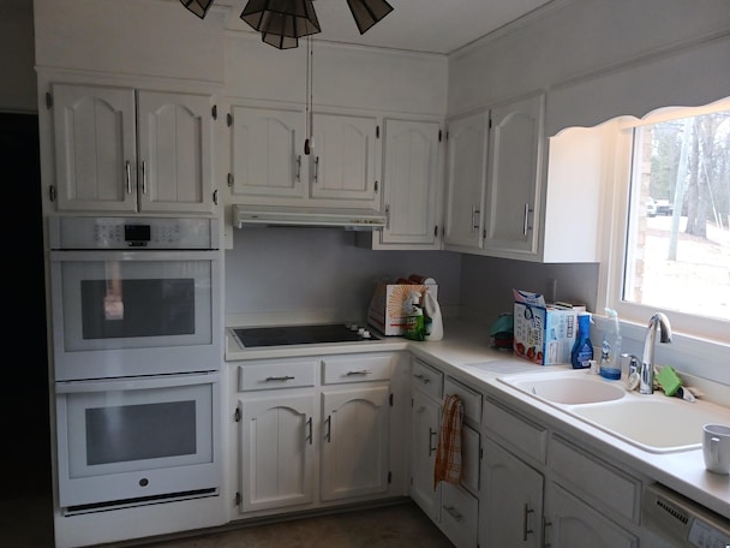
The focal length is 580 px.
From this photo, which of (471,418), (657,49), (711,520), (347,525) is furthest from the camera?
(347,525)

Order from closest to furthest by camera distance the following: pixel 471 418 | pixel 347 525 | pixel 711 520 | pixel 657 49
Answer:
pixel 711 520 < pixel 657 49 < pixel 471 418 < pixel 347 525

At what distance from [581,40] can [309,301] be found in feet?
6.30

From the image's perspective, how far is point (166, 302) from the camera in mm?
2510

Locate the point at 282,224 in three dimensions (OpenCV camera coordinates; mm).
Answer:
(-385, -233, 2716)

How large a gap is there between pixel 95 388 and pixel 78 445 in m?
0.26

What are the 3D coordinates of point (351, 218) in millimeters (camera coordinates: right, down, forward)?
(-67, -273, 2835)

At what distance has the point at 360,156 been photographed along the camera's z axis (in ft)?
9.95

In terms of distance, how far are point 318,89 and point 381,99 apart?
0.34 meters

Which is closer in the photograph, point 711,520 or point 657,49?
point 711,520

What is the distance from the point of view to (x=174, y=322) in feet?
8.29

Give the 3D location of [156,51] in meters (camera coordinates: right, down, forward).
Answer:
(-0.87, -0.93, 2.42)

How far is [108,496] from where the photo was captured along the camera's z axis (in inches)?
99.1

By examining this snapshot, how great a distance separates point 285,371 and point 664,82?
191 cm

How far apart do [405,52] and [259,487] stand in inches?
90.5

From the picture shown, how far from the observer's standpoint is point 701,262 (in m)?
2.11

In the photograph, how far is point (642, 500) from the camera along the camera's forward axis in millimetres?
1498

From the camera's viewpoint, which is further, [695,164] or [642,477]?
[695,164]

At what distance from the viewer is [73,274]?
2388 mm

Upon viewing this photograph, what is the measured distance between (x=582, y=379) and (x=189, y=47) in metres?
2.13

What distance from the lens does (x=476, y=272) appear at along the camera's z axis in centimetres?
350

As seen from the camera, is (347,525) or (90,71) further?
(347,525)

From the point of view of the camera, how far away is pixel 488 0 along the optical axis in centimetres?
231
